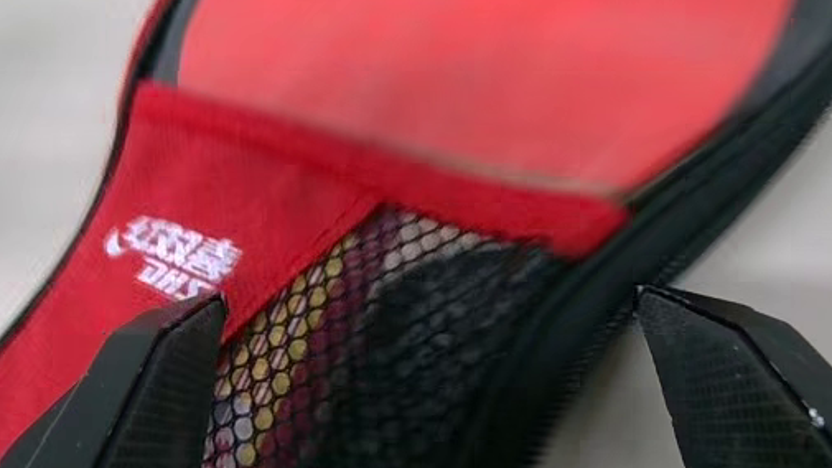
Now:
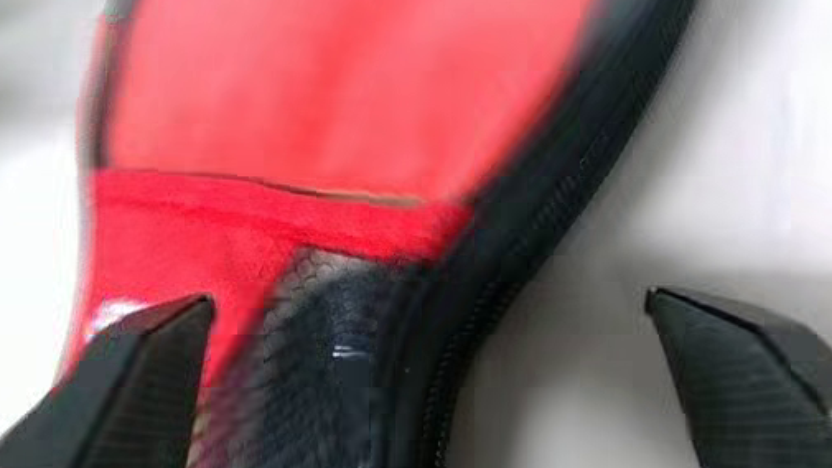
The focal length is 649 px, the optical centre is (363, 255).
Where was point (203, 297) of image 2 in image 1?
on the gripper
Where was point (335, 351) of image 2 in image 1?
moved
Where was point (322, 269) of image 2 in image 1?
moved
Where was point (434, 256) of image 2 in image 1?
moved
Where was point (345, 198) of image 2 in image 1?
moved
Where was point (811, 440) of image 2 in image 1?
on the gripper
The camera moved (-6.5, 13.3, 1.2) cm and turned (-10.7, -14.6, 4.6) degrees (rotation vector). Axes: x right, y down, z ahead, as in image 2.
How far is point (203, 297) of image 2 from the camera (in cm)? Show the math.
In image 1: it moves with the camera, so can't triangulate
Estimated depth ≈ 9.8 cm
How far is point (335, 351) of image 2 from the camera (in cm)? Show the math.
In image 1: it moved, so can't triangulate
Estimated depth ≈ 11.0 cm
